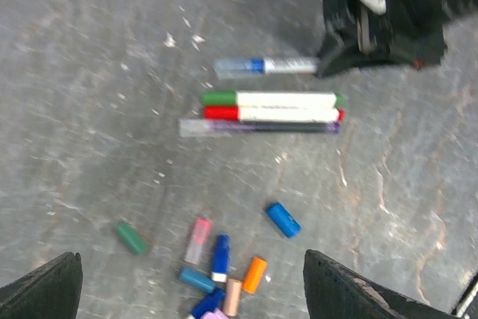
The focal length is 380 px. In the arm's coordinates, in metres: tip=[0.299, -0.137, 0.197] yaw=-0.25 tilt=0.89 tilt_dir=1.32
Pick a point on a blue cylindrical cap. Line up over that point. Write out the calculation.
Blue cylindrical cap: pixel (284, 221)
Where the gripper would land: (193, 235)
Gap right in the picture: about 0.079 m
Gap up in the picture: about 0.012 m
Picture right, in the arm's axes = (cos(yaw), sin(yaw)) = (cos(-0.25), sin(-0.25)) = (0.969, -0.247)
Picture up, in the arm's axes = (-sin(yaw), cos(yaw)) = (0.247, 0.969)
Move = gap right * picture right + gap up * picture up = 0.079 * (0.969, -0.247) + 0.012 * (0.247, 0.969) = (0.080, -0.008) m
Target = tip + move = (0.299, -0.137) + (0.080, -0.008) = (0.379, -0.145) m
Distance to move = sqrt(0.080^2 + (-0.008)^2) = 0.080 m
Lined up before the move (within 0.02 m)? 0.080 >= 0.02, so no
